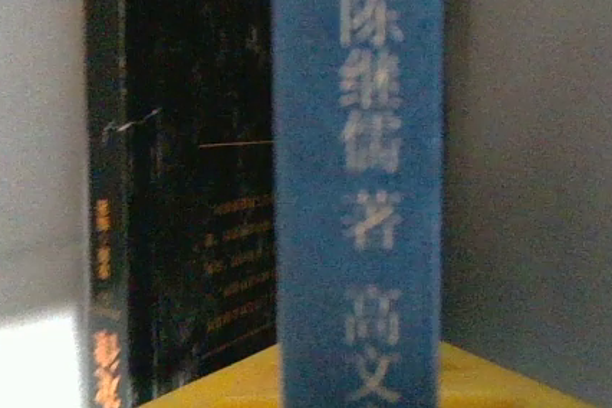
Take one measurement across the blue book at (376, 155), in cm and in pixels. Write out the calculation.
Physical size ~ 1.4 cm
Edges: (275, 155), (441, 155)
Size in pixels = 441 - 275 = 166 px
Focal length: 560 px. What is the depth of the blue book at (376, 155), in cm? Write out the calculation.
Distance = focal length * physical size / size in pixels = 560 * 1.4 / 166 = 4.7 cm
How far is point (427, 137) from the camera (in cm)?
4.8
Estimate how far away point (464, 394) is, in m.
0.07
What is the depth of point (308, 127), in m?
0.05
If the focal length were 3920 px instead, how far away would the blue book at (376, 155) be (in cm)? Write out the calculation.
Distance = focal length * physical size / size in pixels = 3920 * 1.4 / 166 = 33.1 cm
